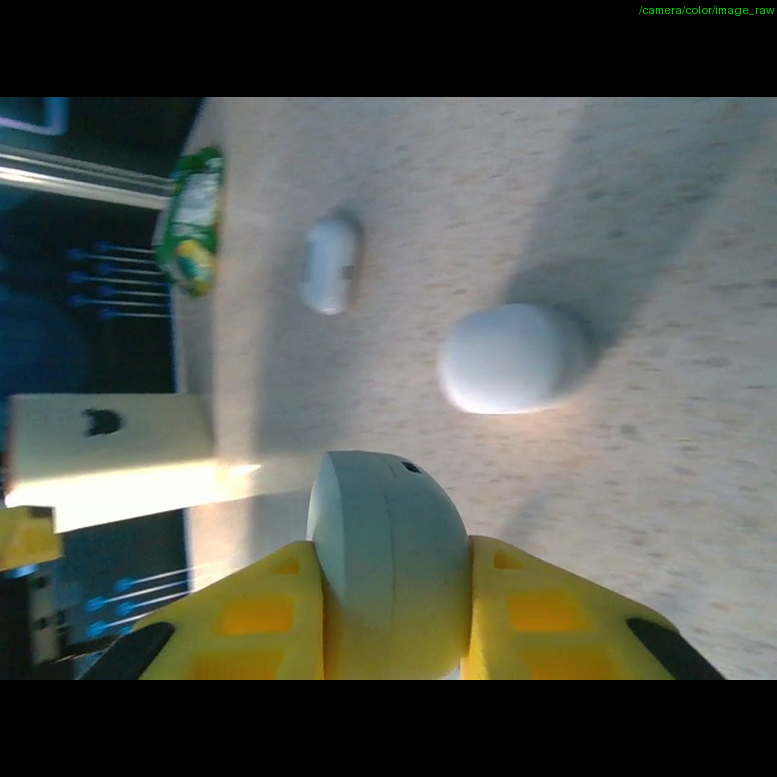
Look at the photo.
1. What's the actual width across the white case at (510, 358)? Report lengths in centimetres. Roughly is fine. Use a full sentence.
The breadth of the white case at (510, 358) is about 4 centimetres.
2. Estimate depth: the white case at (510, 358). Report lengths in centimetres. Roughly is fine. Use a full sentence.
The range from the camera to the white case at (510, 358) is 17 centimetres.
